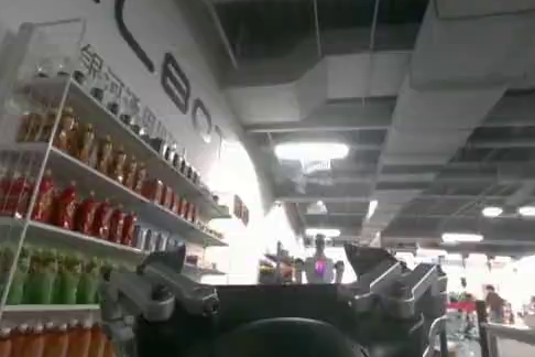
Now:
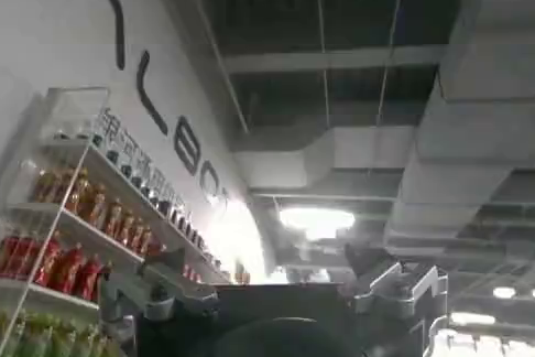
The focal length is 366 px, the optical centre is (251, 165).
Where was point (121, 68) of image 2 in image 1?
[97, 2]
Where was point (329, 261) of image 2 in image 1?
[326, 193]
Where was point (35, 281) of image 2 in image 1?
[34, 218]
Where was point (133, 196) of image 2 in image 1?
[124, 134]
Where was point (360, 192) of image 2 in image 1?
[354, 122]
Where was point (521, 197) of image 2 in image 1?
[513, 118]
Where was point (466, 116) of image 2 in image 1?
[460, 35]
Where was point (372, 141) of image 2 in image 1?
[365, 69]
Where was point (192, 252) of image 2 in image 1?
[188, 189]
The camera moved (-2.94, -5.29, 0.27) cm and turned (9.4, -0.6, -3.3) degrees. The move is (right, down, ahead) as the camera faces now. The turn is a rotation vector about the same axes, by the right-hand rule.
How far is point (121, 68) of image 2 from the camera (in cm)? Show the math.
Match in image 1: (97, 2)
Lens distortion: small
Corrected for the turn = (97, 2) rotated by (-9.4, 0.6, 3.3) degrees = (118, 62)
Disparity in y = 62 - 68 = -6 px, too small to triangulate
Depth ≈ 247.7 cm
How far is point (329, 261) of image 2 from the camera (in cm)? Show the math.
Match in image 1: (326, 193)
Lens distortion: small
Corrected for the turn = (326, 193) rotated by (-9.4, 0.6, 3.3) degrees = (329, 259)
Disparity in y = 259 - 261 = -2 px, too small to triangulate
Depth ≈ 773.0 cm
